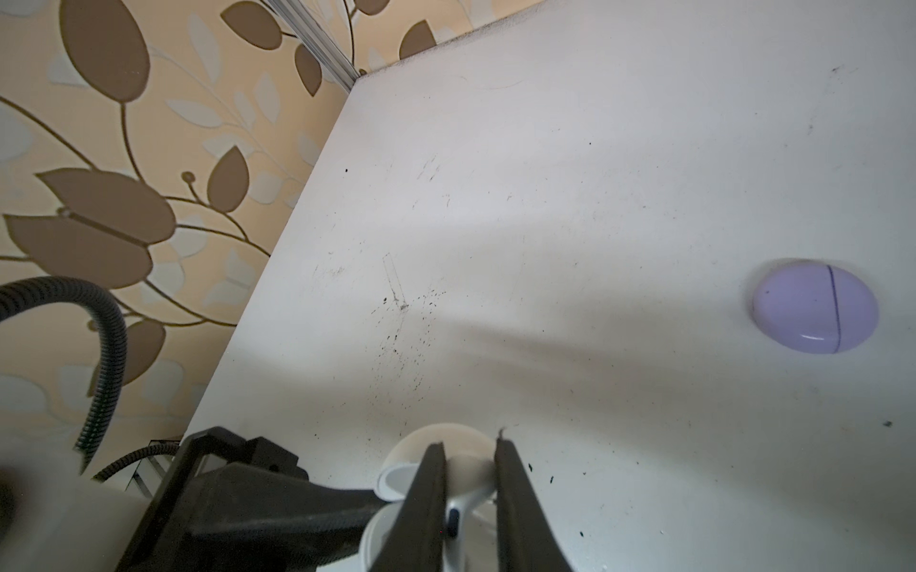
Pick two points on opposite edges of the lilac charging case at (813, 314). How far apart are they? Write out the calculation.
Real size ≈ 4.8 cm
Opposite edges: (803, 351), (828, 264)
Apparent size = √((828 - 803)² + (351 - 264)²) = 91 px
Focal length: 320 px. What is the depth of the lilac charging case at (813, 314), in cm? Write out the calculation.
Distance = focal length × real size / apparent size = 320 × 4.8 / 91 = 16.9 cm
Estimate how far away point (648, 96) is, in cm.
30.7
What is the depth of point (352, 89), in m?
0.674
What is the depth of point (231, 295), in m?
0.573
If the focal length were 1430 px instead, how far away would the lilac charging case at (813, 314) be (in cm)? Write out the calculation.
Distance = focal length × real size / apparent size = 1430 × 4.8 / 91 = 75.4 cm
